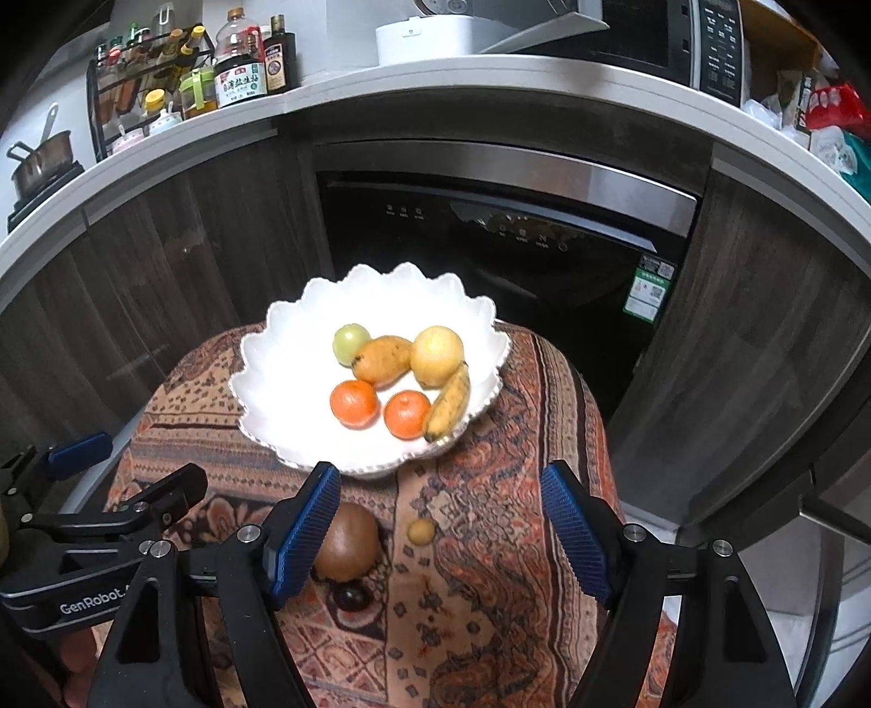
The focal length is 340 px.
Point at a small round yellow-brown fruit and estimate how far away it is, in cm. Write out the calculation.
Pixel: (436, 350)
Edges: (415, 378), (454, 331)
Size in pixels = √((454 − 415)² + (378 − 331)²) = 61 px
Physical size ≈ 6.2 cm
Depth = focal length × physical size / size in pixels = 340 × 6.2 / 61 = 34.6 cm
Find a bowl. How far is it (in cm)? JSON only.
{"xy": [282, 386], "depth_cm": 34.7}
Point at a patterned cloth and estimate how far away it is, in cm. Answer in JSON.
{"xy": [482, 615], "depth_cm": 20.6}
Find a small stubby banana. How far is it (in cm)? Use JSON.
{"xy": [452, 402], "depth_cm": 29.1}
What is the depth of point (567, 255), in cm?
38.5
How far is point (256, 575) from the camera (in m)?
0.060
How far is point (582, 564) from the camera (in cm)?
7.4
